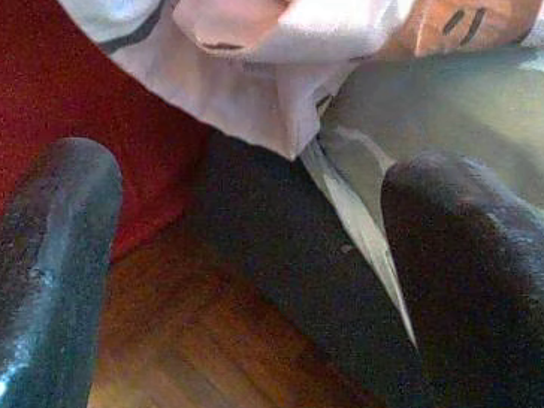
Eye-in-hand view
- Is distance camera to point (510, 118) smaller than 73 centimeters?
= yes
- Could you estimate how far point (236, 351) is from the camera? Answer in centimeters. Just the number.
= 62.0
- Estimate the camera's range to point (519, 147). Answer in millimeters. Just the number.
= 314
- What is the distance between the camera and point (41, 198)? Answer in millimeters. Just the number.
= 75
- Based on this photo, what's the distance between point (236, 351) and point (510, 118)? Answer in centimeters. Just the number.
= 39.6
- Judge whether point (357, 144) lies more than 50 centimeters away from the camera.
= no
